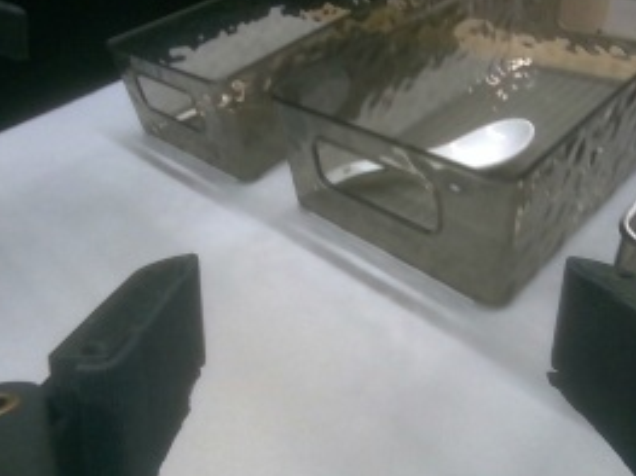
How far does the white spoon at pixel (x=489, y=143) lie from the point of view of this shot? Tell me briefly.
Close to 32.3 centimeters.

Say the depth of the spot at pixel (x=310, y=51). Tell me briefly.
It's about 35.9 centimeters away.

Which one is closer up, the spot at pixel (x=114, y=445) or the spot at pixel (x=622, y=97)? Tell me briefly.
The spot at pixel (x=114, y=445) is closer.

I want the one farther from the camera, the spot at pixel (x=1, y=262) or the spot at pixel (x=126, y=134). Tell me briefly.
The spot at pixel (x=126, y=134) is further away.

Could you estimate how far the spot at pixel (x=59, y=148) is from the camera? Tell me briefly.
It's roughly 45.3 centimeters from the lens.

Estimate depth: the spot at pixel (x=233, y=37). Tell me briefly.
Estimated at 48.6 centimeters.

